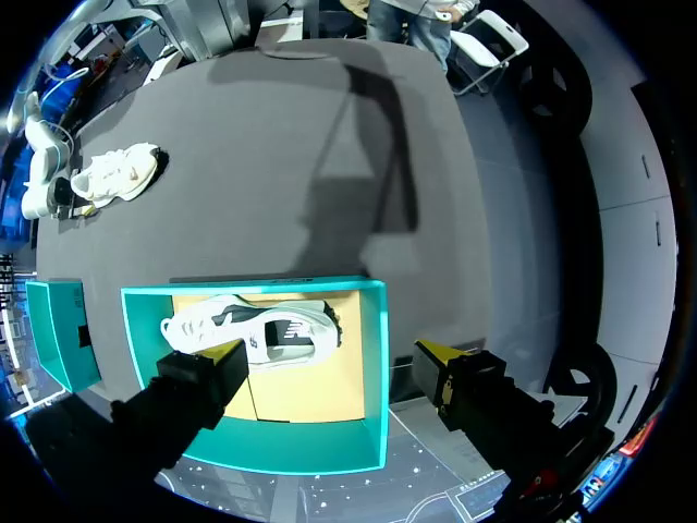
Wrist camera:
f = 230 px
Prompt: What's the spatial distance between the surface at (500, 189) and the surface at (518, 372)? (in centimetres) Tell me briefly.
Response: About 141.6 cm.

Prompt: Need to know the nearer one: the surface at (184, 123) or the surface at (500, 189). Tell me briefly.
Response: The surface at (184, 123), it seems.

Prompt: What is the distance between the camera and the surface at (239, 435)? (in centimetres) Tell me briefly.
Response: About 30.4 cm from the camera.

